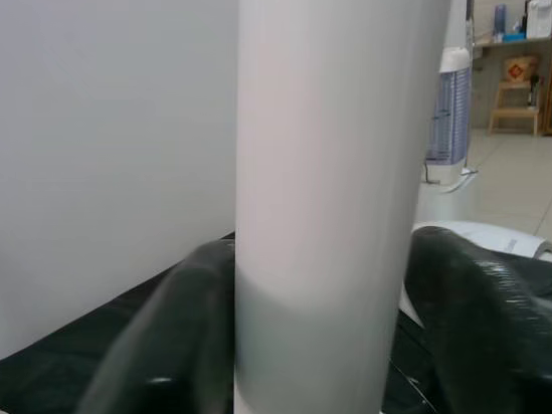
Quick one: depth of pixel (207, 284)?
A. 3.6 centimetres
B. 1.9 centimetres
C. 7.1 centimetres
C
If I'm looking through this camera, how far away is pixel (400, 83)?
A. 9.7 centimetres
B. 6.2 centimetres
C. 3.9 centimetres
B
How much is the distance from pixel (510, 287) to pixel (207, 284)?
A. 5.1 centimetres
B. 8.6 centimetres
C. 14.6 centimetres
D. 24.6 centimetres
A
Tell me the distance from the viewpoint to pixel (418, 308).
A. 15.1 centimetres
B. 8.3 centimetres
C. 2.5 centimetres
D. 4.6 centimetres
B
